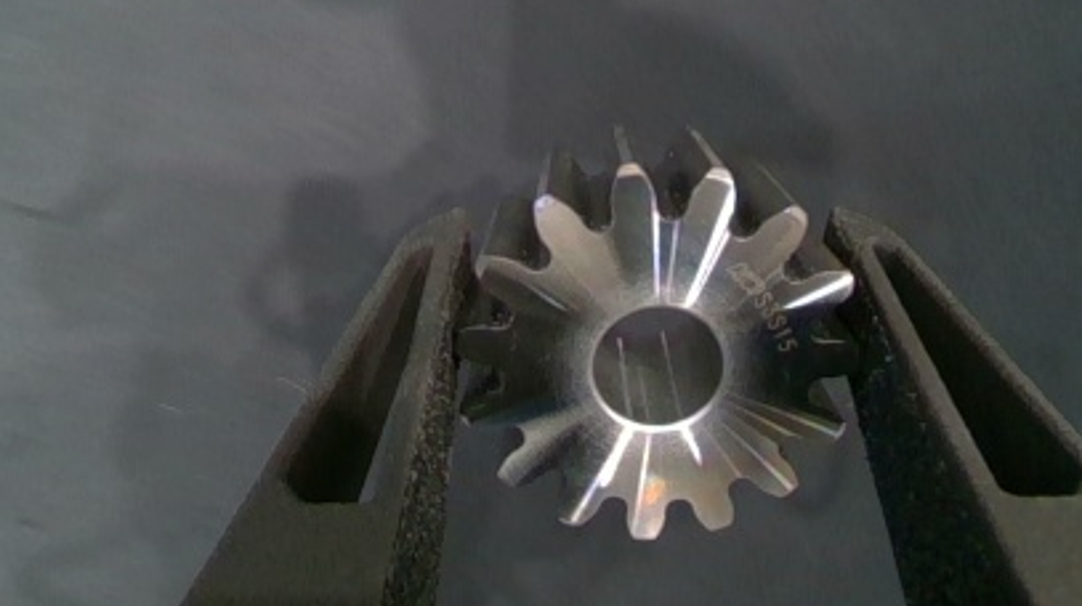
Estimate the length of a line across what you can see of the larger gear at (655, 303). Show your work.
True size ≈ 5.0 cm
Opposite edges: (638, 538), (667, 153)
Size in pixels = sqrt((667 - 638)^2 + (538 - 153)^2) = 386 px
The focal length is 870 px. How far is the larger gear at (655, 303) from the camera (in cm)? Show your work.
Distance from the camera = focal length * true size / size in pixels = 870 * 5.0 / 386 = 11.3 cm
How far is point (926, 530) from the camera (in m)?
0.087
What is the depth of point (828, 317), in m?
0.106
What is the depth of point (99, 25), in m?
0.168
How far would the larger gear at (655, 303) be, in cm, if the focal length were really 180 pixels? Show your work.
Distance from the camera = focal length * true size / size in pixels = 180 * 5.0 / 386 = 2.3 cm
